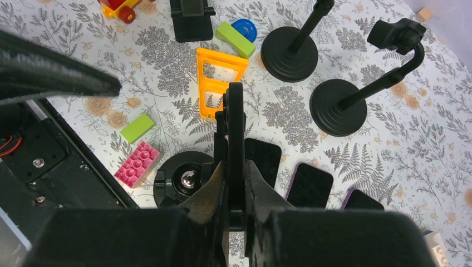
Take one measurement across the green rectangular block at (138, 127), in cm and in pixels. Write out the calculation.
Actual span: about 5.0 cm
Edges: (125, 138), (150, 118)
Span in pixels = sqrt((150 - 125)^2 + (138 - 118)^2) = 32 px
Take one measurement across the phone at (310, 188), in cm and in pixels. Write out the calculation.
Actual span: about 7.0 cm
Edges: (291, 181), (328, 195)
Span in pixels = sqrt((328 - 291)^2 + (195 - 181)^2) = 40 px
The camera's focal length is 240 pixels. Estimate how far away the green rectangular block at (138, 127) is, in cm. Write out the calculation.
Distance = focal length * actual span / span in pixels = 240 * 5.0 / 32 = 37.5 cm
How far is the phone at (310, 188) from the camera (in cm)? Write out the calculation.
Distance = focal length * actual span / span in pixels = 240 * 7.0 / 40 = 42.0 cm
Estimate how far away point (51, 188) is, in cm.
35.9
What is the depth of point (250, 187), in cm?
9.8
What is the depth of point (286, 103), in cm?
45.0
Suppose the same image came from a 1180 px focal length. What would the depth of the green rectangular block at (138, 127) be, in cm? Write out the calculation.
Distance = focal length * actual span / span in pixels = 1180 * 5.0 / 32 = 184.4 cm
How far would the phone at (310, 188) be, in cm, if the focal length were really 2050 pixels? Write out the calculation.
Distance = focal length * actual span / span in pixels = 2050 * 7.0 / 40 = 358.8 cm
